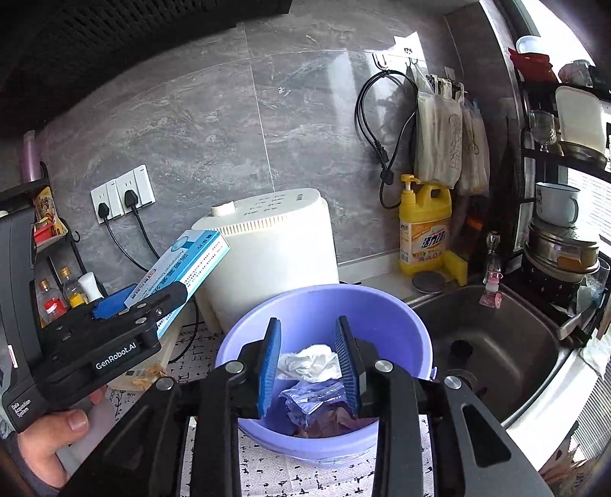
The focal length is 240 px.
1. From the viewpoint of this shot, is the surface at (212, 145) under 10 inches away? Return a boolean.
False
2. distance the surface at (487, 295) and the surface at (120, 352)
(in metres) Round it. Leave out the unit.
0.52
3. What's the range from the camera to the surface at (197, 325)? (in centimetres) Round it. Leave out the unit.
50
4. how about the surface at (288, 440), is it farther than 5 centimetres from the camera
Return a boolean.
True
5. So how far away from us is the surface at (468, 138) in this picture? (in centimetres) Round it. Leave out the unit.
40
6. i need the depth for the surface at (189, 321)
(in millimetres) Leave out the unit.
527
